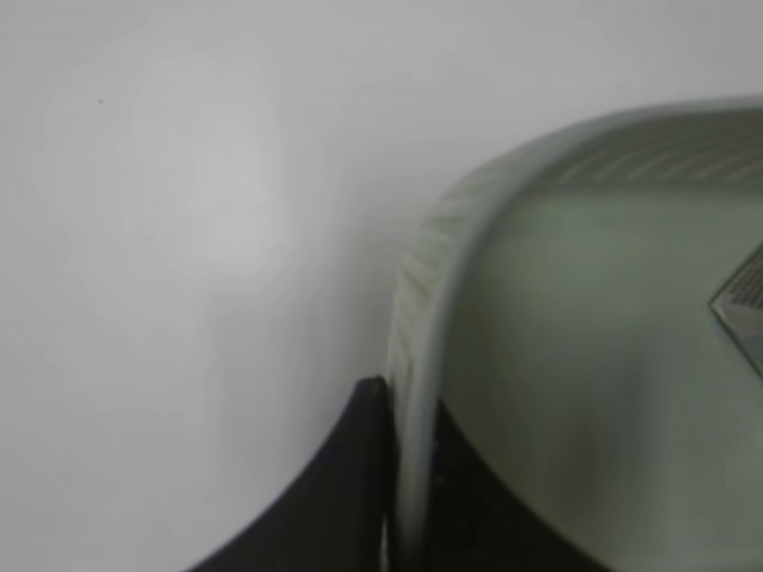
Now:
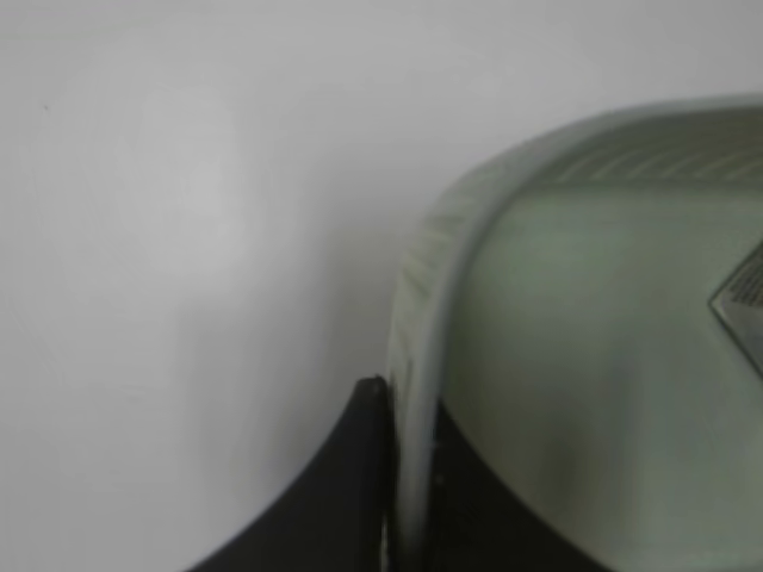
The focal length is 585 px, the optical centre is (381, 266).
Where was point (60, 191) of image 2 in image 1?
[108, 179]
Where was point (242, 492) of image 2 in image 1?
[284, 465]
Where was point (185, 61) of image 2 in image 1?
[223, 52]
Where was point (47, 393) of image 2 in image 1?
[100, 371]
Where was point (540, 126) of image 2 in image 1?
[569, 106]
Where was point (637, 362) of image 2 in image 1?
[669, 335]
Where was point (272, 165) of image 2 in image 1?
[307, 150]
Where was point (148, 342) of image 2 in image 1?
[193, 322]
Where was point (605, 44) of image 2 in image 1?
[634, 22]
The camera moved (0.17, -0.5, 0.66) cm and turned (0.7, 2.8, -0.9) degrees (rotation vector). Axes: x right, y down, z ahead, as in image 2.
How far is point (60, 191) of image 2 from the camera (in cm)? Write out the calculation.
Same point in image 1: (108, 179)
Lens distortion: small
With the camera's turn undone = (108, 179) rotated by (-0.7, -2.8, 0.9) degrees = (74, 180)
Disparity in x = 74 - 60 = 14 px
Pixels from centre = 74 - 381 = -307 px
Depth = (focal length · move right - pixels from centre · move ahead) / disparity = (585 · 0.17 - (-307) · 0.66) / 14 = (99.45 - (-202.62)) / 14 = 302.07 / 14 = 21.6 cm
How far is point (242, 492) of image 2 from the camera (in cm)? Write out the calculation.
Same point in image 1: (284, 465)
Lens distortion: small
With the camera's turn undone = (284, 465) rotated by (-0.7, -2.8, 0.9) degrees = (251, 473)
Disparity in y = 473 - 492 = -19 px
Pixels from centre = 473 - 266 = 207 px
Depth = (focal length · move down - pixels from centre · move ahead) / disparity = (585 · (-0.5) - 207 · 0.66) / (-19) = (-292.5 - 136.62) / (-19) = -429.12 / (-19) = 22.6 cm
